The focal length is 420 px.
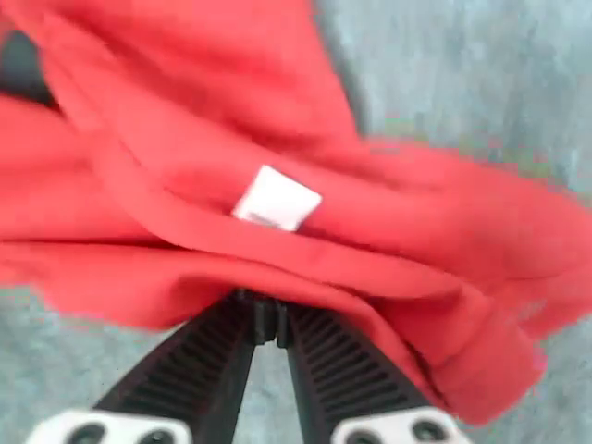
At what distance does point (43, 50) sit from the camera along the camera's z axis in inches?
4.60

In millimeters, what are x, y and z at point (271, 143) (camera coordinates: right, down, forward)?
(-11, -24, 129)

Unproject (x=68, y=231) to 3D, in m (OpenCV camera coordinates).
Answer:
(-0.071, 0.003, 0.126)

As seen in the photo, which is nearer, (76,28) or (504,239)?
(76,28)

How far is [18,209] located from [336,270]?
0.095 m

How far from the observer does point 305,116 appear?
0.127 metres

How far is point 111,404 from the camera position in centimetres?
7.7

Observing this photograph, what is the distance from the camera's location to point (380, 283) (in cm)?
12.8

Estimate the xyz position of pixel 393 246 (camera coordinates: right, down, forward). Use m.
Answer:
(0.029, 0.008, 0.135)

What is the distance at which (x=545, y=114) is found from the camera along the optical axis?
14.3 centimetres

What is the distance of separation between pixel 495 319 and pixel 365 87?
0.085 m

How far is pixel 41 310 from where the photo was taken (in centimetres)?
13.8

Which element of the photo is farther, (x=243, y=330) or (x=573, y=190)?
(x=573, y=190)

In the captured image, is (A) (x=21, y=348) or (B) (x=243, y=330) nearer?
(B) (x=243, y=330)

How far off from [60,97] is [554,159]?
160 mm

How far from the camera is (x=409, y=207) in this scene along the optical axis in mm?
132

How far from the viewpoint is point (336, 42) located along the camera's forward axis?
13.0cm

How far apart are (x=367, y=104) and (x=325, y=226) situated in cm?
4.2

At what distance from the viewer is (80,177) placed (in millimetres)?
123

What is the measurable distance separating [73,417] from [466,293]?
10.9cm

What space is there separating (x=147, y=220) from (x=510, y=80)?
0.125m
